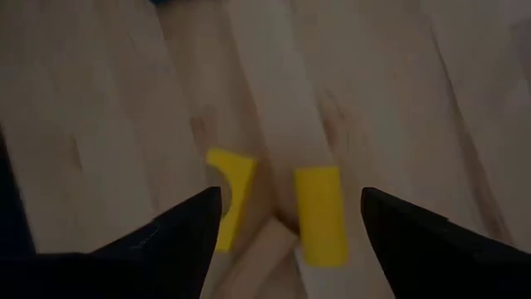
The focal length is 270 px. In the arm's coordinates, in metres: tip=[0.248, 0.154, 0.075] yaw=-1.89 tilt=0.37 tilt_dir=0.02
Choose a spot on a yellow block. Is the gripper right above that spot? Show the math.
Yellow block: at (318, 183)
Where the gripper would land: (297, 178)
Error right in the image ≈ 0.012 m
Error up in the image ≈ -0.002 m
Image right, in the arm's axes = (cos(yaw), sin(yaw)) = (cos(-1.89), sin(-1.89)) = (-0.314, -0.949)
Image up, in the arm's axes = (-sin(yaw), cos(yaw)) = (0.949, -0.314)
Move = error right × image right + error up × image up = 0.012 × (-0.314, -0.949) + (-0.002) × (0.949, -0.314) = (-0.006, -0.011) m
New position = tip + move = (0.248, 0.154) + (-0.006, -0.011) = (0.242, 0.143) m
Length of the move = √((-0.006)² + (-0.011)²) = 0.013 m
Lined up (within 0.02 m)? 0.013 < 0.02, so yes
